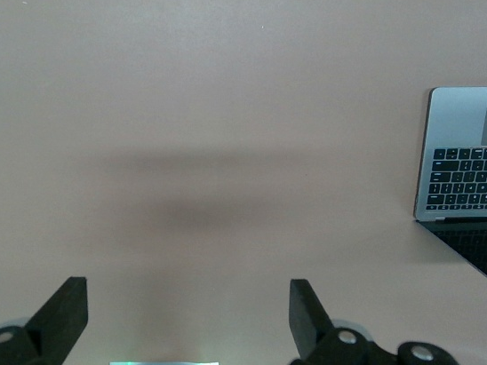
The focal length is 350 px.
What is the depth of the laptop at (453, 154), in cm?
50.6
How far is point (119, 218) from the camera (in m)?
0.542
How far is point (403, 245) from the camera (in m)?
0.561
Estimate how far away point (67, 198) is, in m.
0.532
